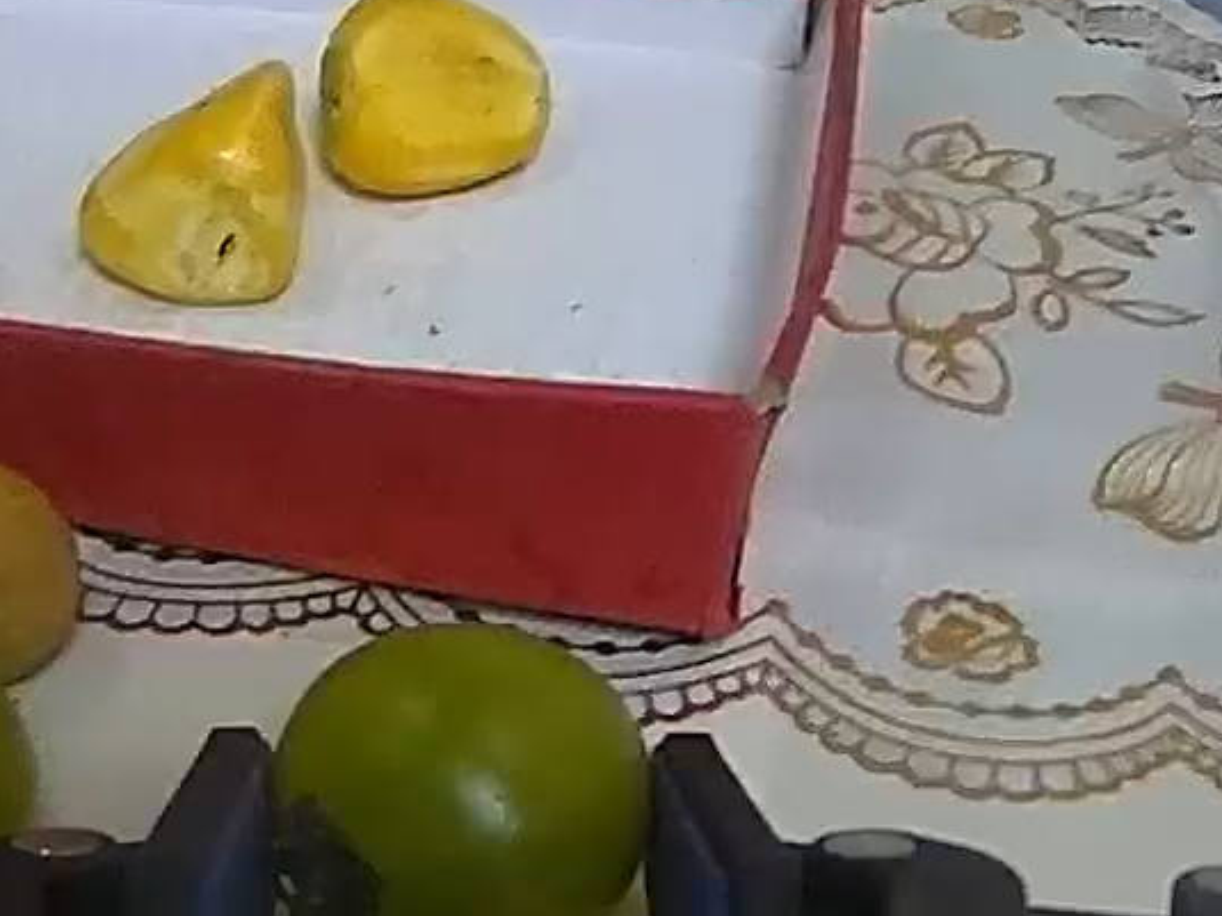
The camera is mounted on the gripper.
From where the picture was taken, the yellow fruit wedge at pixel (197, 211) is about 10.3 inches away.
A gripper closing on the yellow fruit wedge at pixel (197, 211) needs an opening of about 1.4 inches.
